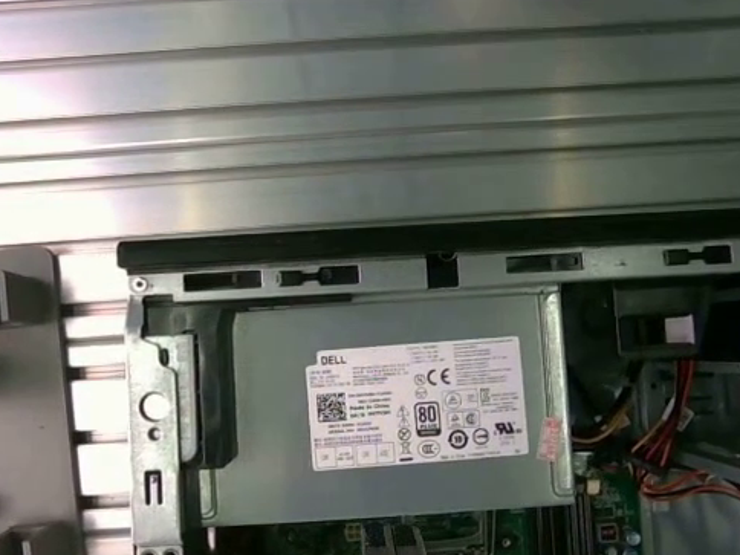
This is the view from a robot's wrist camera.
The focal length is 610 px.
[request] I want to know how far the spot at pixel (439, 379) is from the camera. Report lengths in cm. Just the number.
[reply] 21.7
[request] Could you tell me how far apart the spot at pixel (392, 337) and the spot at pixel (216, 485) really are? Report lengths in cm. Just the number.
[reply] 8.2
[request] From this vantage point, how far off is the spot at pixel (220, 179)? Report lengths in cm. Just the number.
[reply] 38.0
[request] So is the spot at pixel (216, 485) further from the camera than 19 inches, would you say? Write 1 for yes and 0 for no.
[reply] 0
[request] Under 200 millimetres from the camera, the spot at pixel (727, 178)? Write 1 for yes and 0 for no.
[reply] 0
